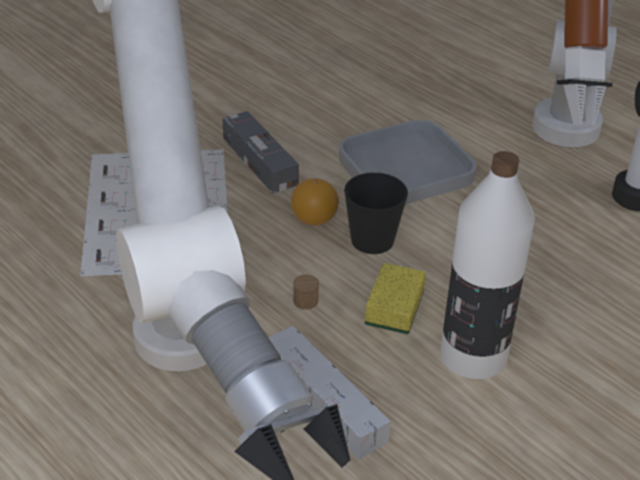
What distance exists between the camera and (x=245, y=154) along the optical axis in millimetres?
1718

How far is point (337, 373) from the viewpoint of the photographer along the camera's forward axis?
132.6cm

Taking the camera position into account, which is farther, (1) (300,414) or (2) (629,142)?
(2) (629,142)

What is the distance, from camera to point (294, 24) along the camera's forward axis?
209.4cm

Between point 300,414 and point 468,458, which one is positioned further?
point 468,458

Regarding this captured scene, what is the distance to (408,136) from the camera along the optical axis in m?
1.799

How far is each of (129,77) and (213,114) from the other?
0.773 m

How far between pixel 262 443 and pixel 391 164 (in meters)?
0.885

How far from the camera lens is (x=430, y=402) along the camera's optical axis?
4.417ft

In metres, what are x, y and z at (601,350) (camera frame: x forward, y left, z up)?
(1.425, -0.370, -0.145)

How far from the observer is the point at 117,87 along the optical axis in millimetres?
1899

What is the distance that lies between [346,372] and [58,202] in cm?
55.0

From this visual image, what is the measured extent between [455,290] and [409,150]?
49.6 centimetres

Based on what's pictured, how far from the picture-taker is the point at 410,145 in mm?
1778

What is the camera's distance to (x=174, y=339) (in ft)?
4.495

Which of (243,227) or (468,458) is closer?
(468,458)

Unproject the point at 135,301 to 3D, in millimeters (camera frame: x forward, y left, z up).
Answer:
(1023, 174, -58)

